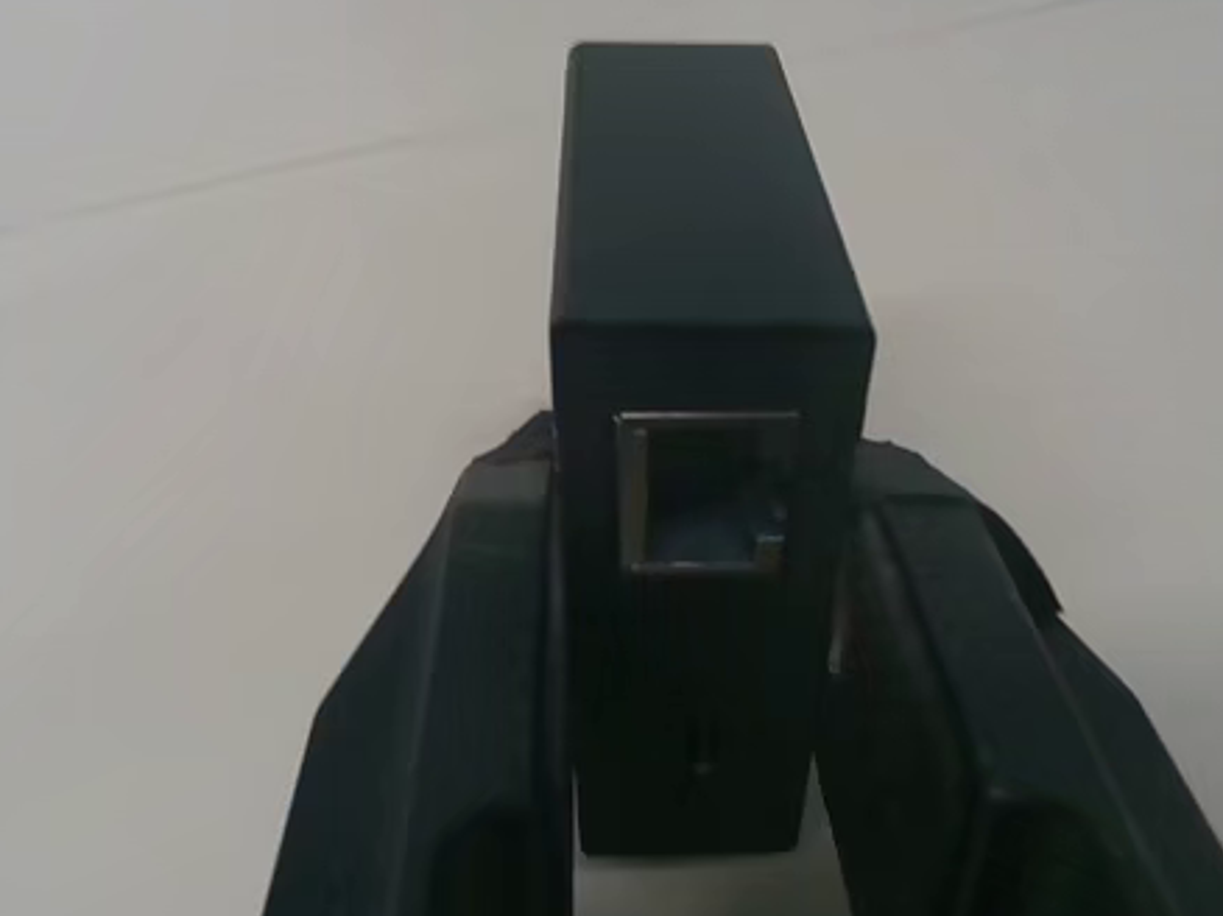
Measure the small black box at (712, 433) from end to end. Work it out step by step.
Actual size ≈ 7.1 cm
Edges: (712, 46), (712, 855)
Size in the image = 855 - 46 = 809 px
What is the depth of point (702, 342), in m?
0.069
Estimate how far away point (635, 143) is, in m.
0.089
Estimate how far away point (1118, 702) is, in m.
0.064
